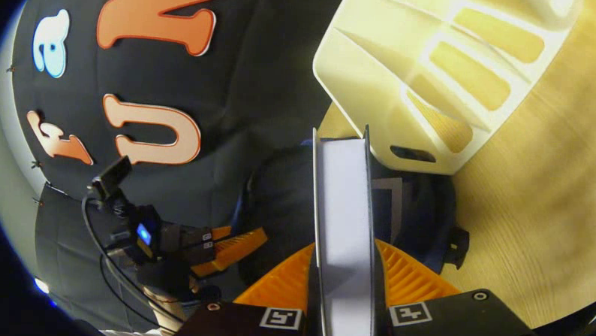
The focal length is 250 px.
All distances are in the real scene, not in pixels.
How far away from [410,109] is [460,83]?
0.109m

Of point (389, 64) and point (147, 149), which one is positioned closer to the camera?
point (389, 64)

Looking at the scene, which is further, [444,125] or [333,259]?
[444,125]

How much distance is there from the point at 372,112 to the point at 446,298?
308mm

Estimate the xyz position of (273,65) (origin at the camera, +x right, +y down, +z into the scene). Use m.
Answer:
(-0.067, -0.279, 0.533)

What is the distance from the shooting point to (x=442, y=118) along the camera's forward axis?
0.991 ft

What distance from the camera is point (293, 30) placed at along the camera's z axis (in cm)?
46.5

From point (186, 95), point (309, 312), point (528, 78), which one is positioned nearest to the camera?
point (309, 312)

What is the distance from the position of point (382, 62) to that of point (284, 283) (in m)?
0.378

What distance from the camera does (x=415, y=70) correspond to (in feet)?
1.139

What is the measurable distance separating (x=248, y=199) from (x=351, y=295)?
8.37 inches

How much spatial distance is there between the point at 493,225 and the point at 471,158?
110mm

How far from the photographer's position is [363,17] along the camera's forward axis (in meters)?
0.276

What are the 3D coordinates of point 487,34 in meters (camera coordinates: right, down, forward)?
(0.260, -0.208, 0.206)

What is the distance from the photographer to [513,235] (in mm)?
200

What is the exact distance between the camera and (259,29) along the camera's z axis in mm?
445

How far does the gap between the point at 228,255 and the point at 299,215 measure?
0.386ft

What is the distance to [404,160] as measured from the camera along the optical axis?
25.5 cm

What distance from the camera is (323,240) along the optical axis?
136 millimetres

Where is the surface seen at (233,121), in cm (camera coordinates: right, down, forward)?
(-18.5, -14.3, 64.8)

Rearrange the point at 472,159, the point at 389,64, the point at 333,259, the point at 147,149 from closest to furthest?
the point at 333,259 → the point at 472,159 → the point at 389,64 → the point at 147,149

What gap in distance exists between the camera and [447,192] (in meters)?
0.266

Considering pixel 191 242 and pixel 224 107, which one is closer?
pixel 191 242
